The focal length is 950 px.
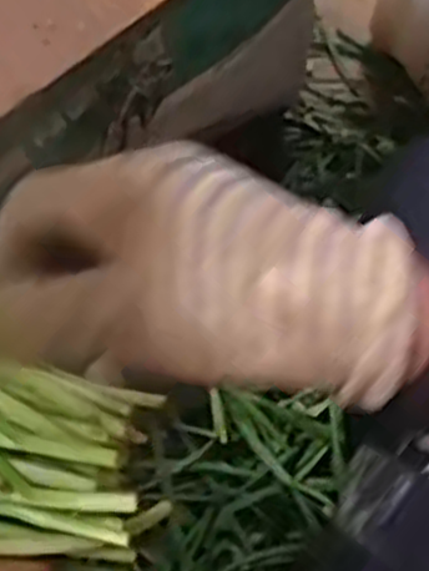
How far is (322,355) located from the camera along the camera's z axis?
27.2cm

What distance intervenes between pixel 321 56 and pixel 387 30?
0.068 meters

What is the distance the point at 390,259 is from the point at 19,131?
13.03 inches

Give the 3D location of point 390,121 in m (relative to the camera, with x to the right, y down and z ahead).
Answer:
(0.167, -0.157, 0.916)

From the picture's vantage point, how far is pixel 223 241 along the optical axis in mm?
275

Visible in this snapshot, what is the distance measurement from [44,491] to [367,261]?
14.0 cm

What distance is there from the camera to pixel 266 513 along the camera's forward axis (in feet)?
2.145

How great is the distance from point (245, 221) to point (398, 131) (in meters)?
0.662

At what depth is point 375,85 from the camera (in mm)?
940

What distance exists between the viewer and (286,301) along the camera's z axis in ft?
0.890

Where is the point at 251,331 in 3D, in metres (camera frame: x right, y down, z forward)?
(0.010, 0.013, 0.273)

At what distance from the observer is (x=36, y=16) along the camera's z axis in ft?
1.510

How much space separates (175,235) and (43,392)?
10.2 cm

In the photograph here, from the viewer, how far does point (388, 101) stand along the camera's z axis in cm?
93.0

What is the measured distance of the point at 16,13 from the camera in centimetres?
45.9

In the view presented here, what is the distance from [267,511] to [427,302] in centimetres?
40.7

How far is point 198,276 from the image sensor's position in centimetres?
27.4

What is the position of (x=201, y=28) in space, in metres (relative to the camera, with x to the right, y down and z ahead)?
(-0.009, -0.170, 0.620)
